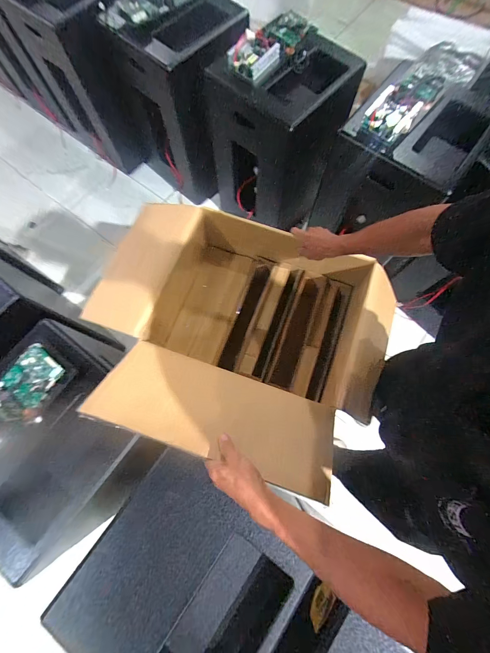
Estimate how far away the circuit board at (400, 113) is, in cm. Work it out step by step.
Edges: (434, 74), (372, 148)
Actual size ≈ 31.0 cm
Apparent size = √((434 - 372)² + (148 - 74)²) = 97 px
Focal length ≈ 280 px
Depth = focal length × actual size / apparent size = 280 × 31.0 / 97 = 89.5 cm
